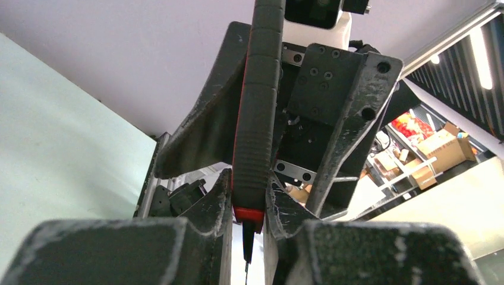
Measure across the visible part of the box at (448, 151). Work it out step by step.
Actual size ≈ 56.4 cm
Edge pixels: (435, 133), (457, 163)
Size in the image = √((457 − 435)² + (163 − 133)²) = 37 px
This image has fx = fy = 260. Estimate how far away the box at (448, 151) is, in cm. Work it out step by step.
Distance = focal length × actual size ÷ size in the image = 260 × 56.4 ÷ 37 = 396.3 cm
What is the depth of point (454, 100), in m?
3.990
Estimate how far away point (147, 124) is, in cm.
75.6
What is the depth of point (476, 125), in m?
3.830
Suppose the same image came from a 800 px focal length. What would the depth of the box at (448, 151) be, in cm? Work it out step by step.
Distance = focal length × actual size ÷ size in the image = 800 × 56.4 ÷ 37 = 1219.5 cm
